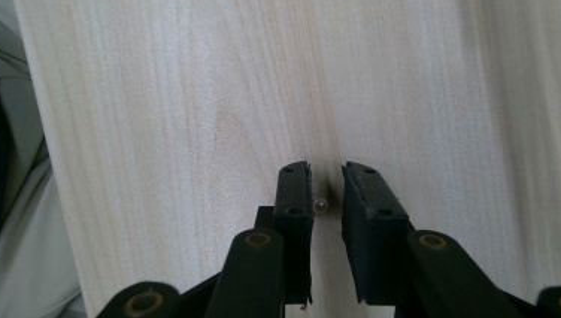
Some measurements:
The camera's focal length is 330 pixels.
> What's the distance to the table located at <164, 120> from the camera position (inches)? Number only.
4.7
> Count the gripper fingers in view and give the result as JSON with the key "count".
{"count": 2}
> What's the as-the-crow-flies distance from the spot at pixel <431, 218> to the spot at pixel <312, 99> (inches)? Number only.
2.3
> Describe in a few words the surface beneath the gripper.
Pale wood-grain tabletop
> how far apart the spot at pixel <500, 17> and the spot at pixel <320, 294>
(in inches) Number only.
4.5
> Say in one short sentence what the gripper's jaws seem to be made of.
They seem to be made of black plastic.
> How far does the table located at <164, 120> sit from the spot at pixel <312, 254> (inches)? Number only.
2.8
